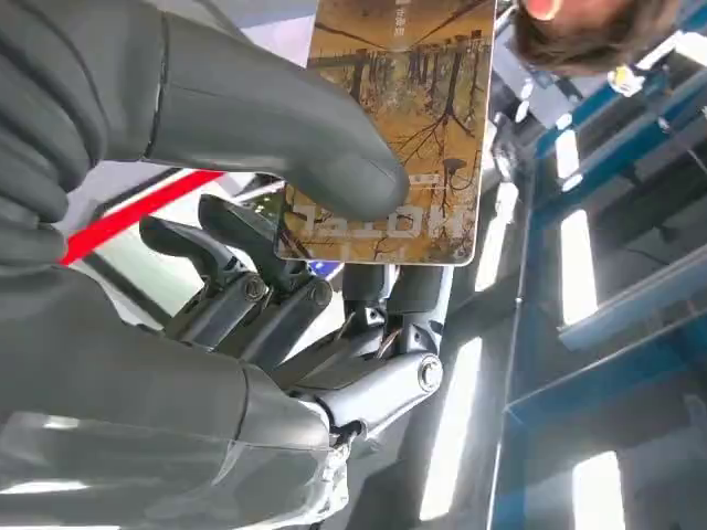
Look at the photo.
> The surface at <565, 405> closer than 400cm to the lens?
Yes
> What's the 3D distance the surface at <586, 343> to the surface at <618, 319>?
242mm or so.
